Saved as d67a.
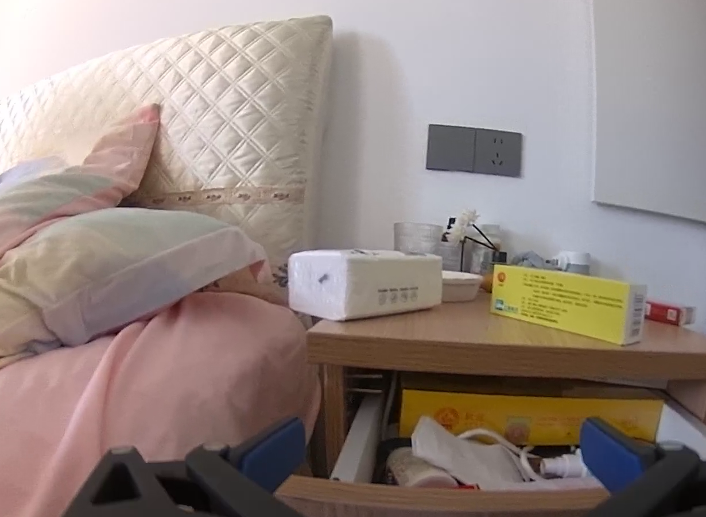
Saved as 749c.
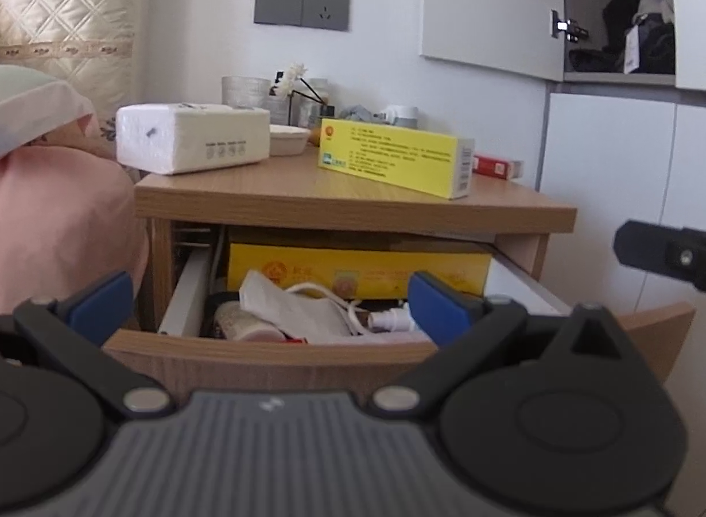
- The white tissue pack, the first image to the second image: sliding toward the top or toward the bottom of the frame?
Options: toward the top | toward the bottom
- toward the top
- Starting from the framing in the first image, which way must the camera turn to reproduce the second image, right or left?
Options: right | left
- right
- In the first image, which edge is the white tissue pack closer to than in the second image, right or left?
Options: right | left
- right
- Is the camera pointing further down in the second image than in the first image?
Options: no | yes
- yes
